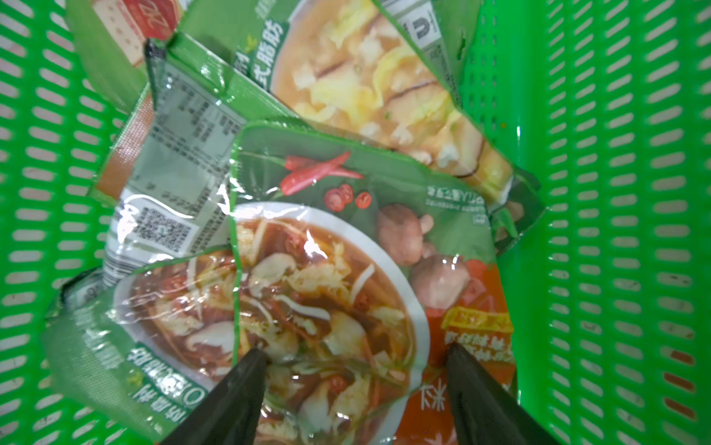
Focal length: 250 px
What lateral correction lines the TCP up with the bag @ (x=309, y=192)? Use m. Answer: Left: 0.013 meters.
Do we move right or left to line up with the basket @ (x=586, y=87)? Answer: Right.
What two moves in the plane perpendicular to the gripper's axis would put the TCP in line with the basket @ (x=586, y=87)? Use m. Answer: Right: 0.102 meters, up: 0.087 meters.
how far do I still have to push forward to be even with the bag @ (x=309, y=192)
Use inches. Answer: Around 0.2 inches.
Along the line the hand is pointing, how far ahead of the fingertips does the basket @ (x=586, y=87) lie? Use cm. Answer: Around 6.0 centimeters.
